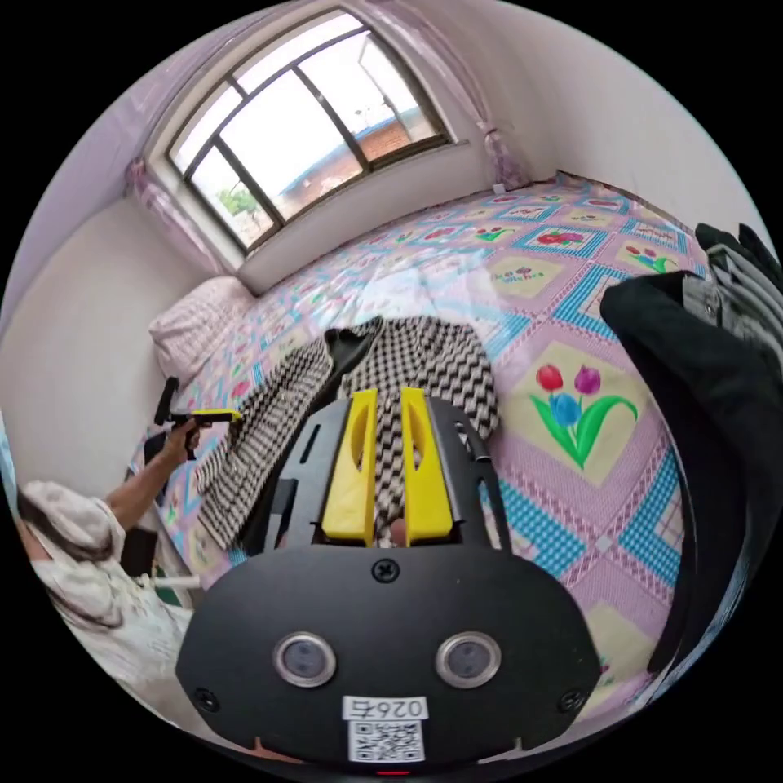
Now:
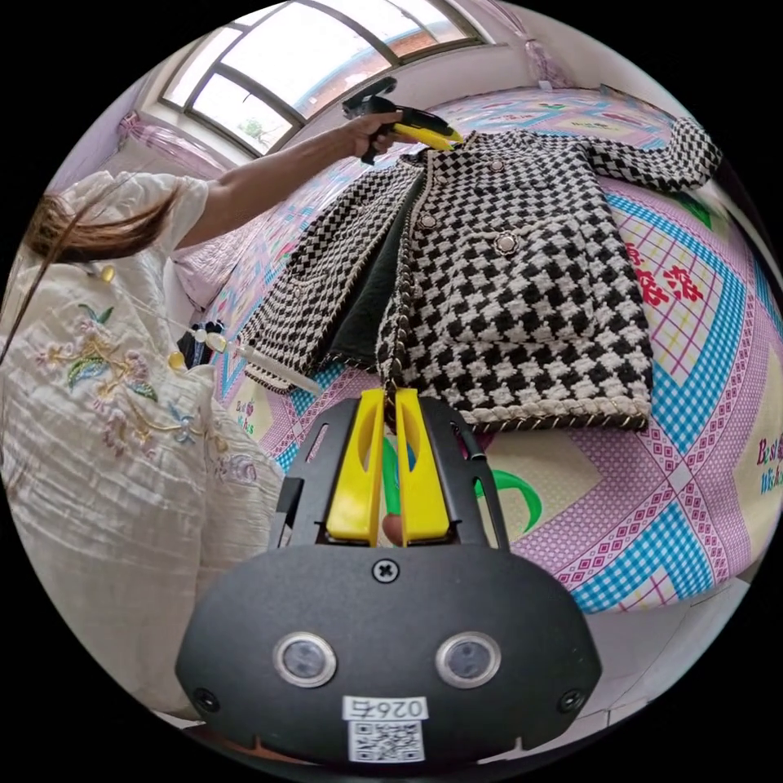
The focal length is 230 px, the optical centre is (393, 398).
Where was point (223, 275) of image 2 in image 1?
[195, 365]
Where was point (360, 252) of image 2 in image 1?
[268, 464]
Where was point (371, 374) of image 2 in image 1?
hidden
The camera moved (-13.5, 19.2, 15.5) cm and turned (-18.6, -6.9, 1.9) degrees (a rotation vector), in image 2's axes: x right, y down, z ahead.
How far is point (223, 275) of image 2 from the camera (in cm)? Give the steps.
Same point in image 1: (195, 365)
Lens distortion: too large to triangulate
Depth by eye ≈ 116.0 cm
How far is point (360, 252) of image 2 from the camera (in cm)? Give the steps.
Same point in image 1: (268, 464)
Lens distortion: too large to triangulate
Depth by eye ≈ 27.3 cm
